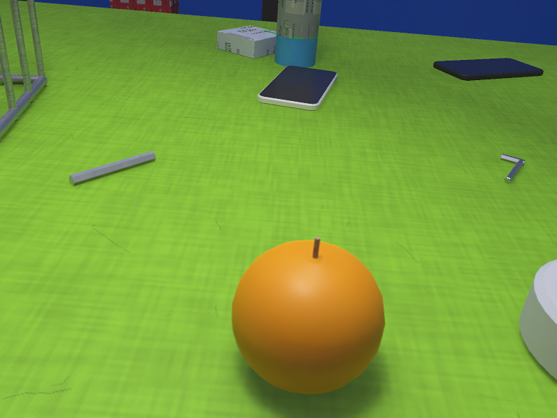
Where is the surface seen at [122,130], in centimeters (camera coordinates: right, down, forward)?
(-15.1, -7.6, 51.5)

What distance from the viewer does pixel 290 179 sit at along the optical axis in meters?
0.451

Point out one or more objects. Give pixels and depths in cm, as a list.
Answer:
- hex key (514, 168): 49.0 cm
- phone (487, 69): 79.8 cm
- box (247, 41): 77.7 cm

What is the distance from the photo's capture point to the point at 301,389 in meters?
0.233

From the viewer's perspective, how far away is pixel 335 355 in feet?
0.724

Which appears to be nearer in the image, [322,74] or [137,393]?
[137,393]

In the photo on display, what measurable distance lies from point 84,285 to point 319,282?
0.516ft

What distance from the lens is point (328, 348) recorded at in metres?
0.219

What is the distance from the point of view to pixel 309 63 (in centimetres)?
76.2

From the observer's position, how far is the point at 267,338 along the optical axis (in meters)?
0.223

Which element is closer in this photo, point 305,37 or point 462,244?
point 462,244

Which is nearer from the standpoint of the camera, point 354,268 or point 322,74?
point 354,268

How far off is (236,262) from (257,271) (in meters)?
0.106

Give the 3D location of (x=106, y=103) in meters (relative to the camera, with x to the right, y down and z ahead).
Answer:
(-0.186, -0.114, 0.577)

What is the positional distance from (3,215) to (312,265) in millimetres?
249

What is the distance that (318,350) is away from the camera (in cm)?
21.9

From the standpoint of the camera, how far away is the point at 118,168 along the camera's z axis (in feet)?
1.427

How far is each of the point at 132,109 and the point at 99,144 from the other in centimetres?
9.5
